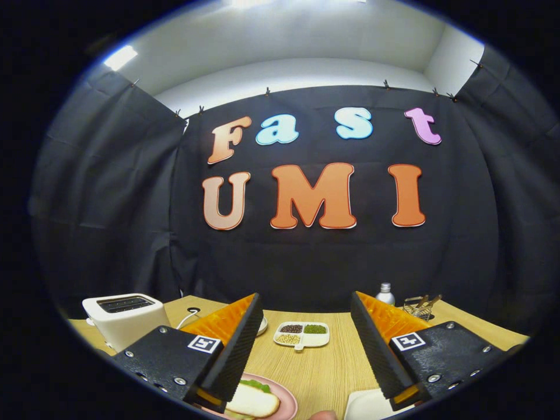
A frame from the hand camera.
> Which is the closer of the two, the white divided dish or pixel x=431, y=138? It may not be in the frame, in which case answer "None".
the white divided dish
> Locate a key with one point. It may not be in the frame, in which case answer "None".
None
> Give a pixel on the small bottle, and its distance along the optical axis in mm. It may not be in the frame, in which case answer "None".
x=384, y=293, 409 mm
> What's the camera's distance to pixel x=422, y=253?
approx. 631 mm
